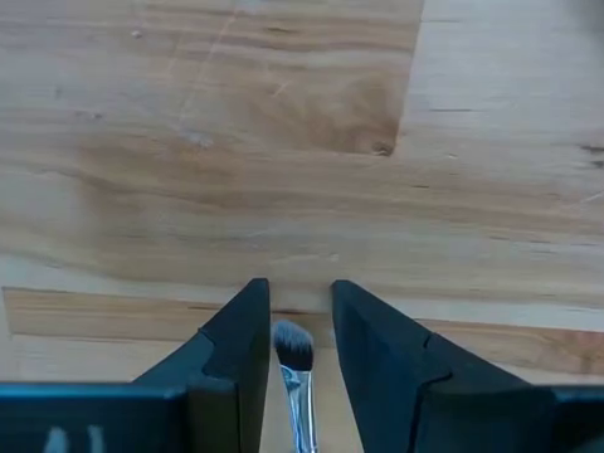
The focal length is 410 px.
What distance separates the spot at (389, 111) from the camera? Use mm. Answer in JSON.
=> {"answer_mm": 89}
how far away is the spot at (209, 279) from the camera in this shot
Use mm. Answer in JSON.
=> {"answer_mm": 107}
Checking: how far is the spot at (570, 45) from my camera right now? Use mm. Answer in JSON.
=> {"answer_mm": 85}
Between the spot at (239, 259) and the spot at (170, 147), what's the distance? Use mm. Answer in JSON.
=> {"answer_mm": 33}
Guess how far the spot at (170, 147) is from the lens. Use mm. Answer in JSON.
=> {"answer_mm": 91}
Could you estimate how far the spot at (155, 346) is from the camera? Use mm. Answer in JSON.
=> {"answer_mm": 115}
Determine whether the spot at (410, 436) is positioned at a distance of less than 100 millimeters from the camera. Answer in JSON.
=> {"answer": true}
